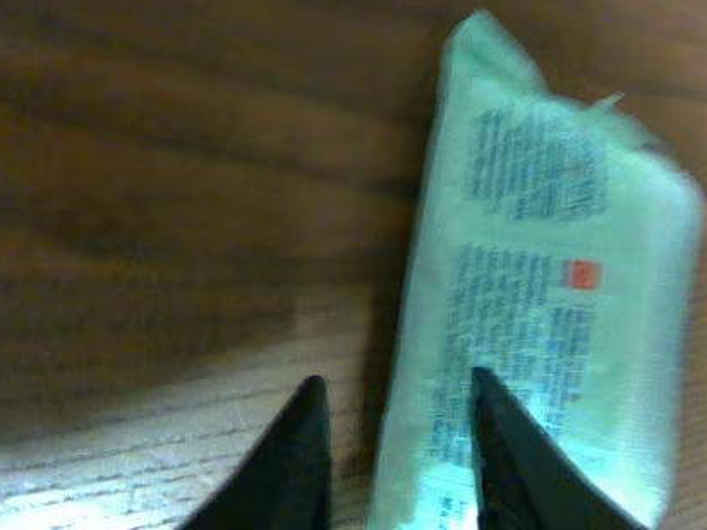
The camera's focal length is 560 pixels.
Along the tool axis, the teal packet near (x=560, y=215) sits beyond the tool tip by 26 mm.
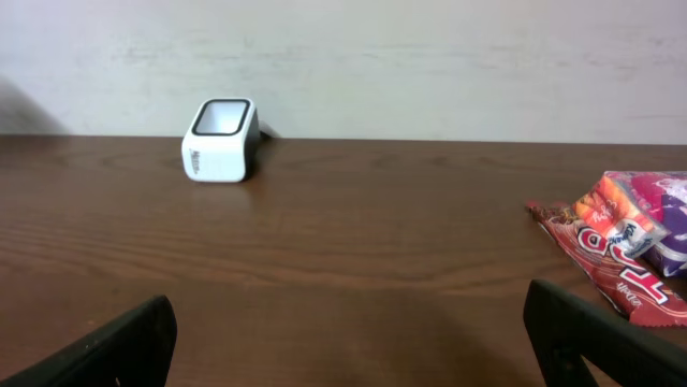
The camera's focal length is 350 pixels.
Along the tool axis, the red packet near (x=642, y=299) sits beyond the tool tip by 146 mm.
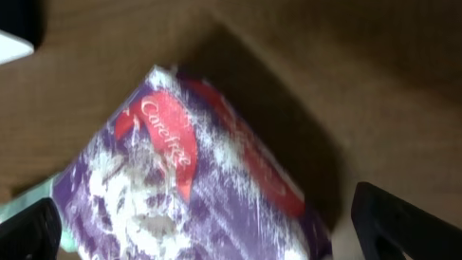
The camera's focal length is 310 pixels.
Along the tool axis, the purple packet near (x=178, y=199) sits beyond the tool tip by 43 mm.
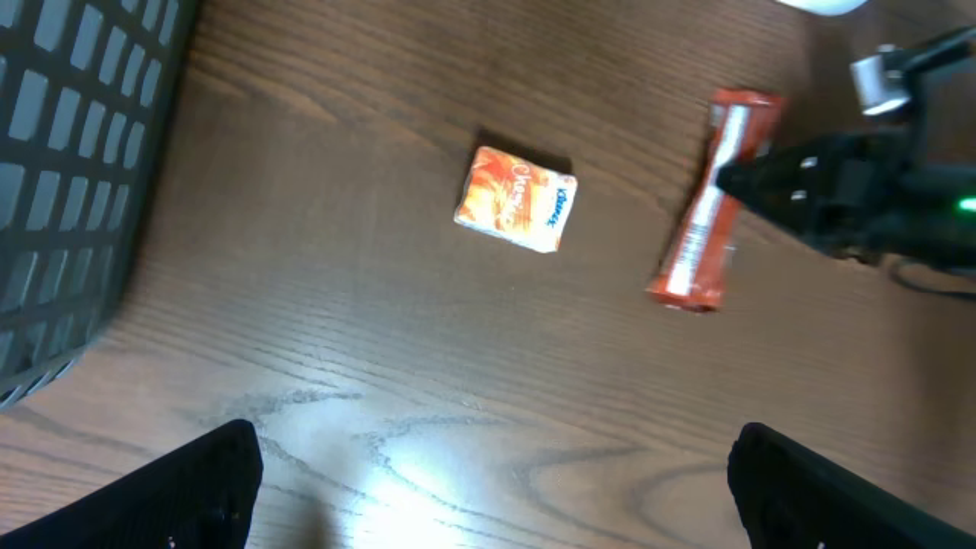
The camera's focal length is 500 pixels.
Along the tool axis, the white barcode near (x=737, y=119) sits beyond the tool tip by 324 mm.
